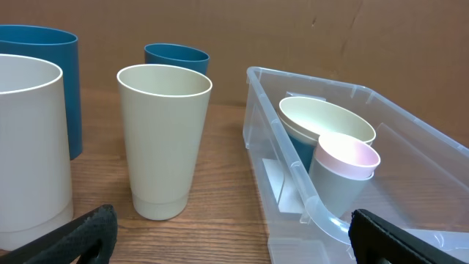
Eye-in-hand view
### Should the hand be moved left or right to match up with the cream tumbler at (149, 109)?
Left.

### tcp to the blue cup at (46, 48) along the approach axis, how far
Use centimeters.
20.0 centimeters.

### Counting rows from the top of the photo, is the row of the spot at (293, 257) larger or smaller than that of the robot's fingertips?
Larger.

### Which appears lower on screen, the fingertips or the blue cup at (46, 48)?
The fingertips.

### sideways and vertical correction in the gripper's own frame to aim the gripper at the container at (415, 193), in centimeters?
27.9 centimeters right and 17.2 centimeters down.

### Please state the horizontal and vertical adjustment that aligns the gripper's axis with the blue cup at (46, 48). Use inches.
8.1 inches left and 1.7 inches up.

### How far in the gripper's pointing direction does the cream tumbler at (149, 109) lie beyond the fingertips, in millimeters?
119 millimeters.

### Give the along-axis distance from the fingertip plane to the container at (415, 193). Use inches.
8.5 inches.

